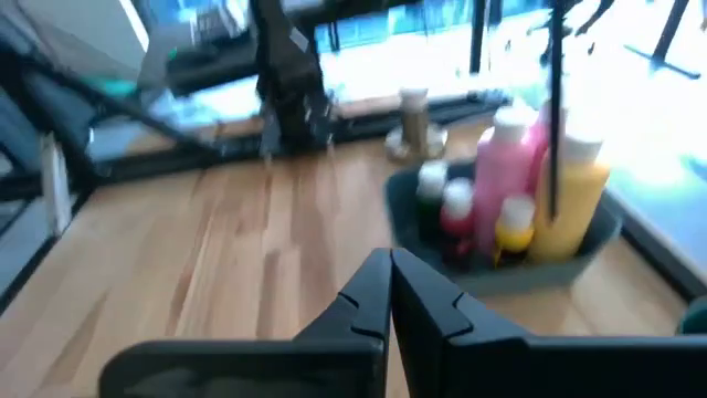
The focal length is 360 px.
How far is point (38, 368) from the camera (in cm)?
36.1
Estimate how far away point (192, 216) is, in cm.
52.3
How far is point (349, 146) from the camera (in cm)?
61.3
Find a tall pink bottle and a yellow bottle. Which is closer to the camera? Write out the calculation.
Tall pink bottle: pixel (504, 150), depth ≈ 30.9 cm
Yellow bottle: pixel (582, 173), depth ≈ 27.7 cm
Depths: 27.7 < 30.9
Closer: yellow bottle
